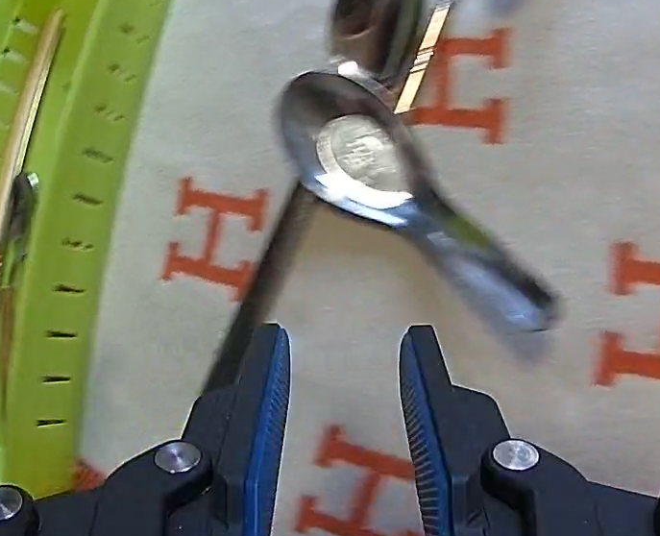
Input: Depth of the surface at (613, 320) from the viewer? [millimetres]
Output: Approx. 168 millimetres
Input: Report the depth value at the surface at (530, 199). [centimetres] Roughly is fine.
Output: Approx. 19 centimetres
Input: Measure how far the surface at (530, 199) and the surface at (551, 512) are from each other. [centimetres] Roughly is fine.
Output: Approx. 13 centimetres
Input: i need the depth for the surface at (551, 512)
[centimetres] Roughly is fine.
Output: Approx. 7 centimetres
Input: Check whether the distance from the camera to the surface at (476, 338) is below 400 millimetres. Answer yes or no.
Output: Yes
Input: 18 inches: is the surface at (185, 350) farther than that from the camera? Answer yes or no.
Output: No
